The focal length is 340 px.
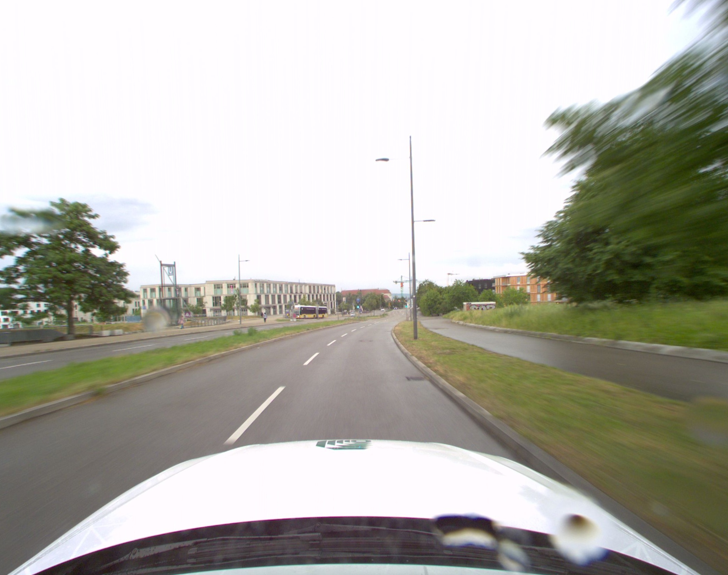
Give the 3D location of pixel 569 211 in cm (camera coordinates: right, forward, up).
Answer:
(161, 286, 58)

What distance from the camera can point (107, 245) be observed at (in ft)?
87.1

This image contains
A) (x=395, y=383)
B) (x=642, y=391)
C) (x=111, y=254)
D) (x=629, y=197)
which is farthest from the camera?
(x=111, y=254)

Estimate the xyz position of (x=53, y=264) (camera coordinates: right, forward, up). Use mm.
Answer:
(-23726, 23988, 1704)

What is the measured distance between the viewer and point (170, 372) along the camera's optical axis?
8.25 meters

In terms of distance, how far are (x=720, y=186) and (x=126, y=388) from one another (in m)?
8.96

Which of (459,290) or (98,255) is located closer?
(98,255)

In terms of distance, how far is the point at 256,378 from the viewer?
7677 mm

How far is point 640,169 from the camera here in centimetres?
272

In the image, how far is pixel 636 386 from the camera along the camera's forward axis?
19.3 feet

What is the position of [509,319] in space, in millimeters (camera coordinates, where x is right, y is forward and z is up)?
(8602, 20811, -2003)

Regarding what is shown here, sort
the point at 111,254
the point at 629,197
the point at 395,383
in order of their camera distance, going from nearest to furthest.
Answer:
the point at 629,197
the point at 395,383
the point at 111,254

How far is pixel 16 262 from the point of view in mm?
23950

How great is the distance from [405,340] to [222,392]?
11.7 m

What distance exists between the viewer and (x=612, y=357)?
8.96 metres

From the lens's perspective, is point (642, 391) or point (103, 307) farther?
point (103, 307)

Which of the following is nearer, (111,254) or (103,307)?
(103,307)

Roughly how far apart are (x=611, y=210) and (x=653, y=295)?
52.6 feet

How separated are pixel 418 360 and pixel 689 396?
5.77m

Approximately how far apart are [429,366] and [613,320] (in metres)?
7.94

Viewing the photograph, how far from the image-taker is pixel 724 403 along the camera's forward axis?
4.87 m

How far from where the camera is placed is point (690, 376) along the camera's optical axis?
653cm

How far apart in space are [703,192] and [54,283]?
102 ft
